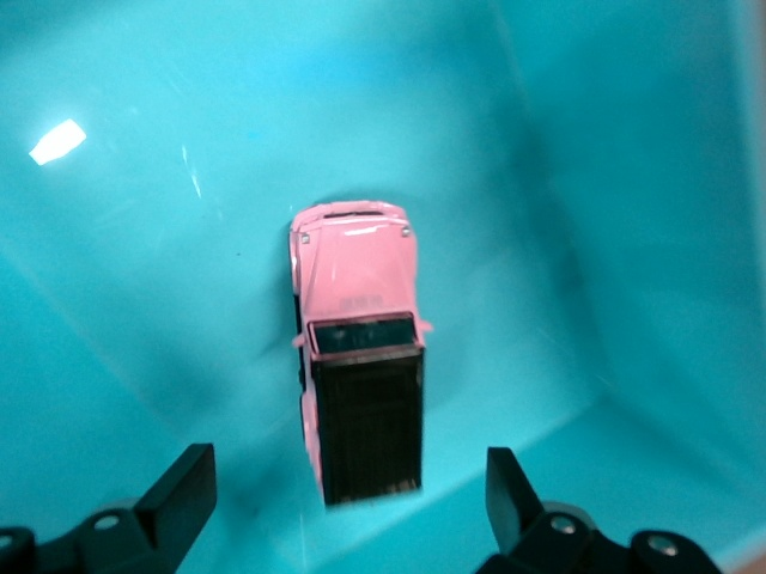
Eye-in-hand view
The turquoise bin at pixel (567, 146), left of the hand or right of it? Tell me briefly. Right, I think.
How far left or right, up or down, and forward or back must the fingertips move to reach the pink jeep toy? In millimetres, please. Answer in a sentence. Go 1 millimetre to the right, 36 millimetres up and 21 millimetres forward.
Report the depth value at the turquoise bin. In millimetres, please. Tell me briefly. That's 200 millimetres.
